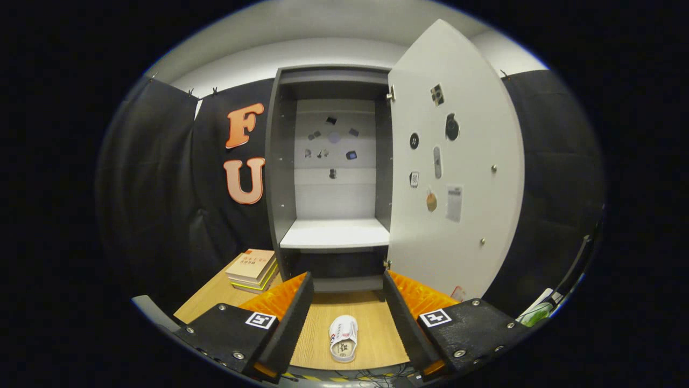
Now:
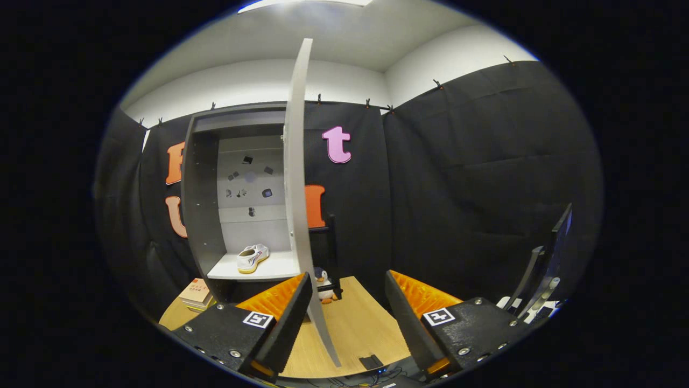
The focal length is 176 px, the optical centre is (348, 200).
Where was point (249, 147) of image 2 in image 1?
[332, 109]
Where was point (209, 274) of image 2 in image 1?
[281, 241]
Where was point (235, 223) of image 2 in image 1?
[313, 185]
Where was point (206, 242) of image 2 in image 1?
[283, 203]
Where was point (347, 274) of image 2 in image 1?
hidden
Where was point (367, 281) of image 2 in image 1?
hidden
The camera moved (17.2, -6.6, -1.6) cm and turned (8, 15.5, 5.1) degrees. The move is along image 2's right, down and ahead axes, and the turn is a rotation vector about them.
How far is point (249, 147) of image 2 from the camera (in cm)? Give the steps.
In image 1: (332, 109)
Lens distortion: too large to triangulate
Estimated depth ≈ 68.8 cm
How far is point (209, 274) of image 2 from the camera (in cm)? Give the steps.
In image 1: (281, 241)
Lens distortion: too large to triangulate
Estimated depth ≈ 40.7 cm
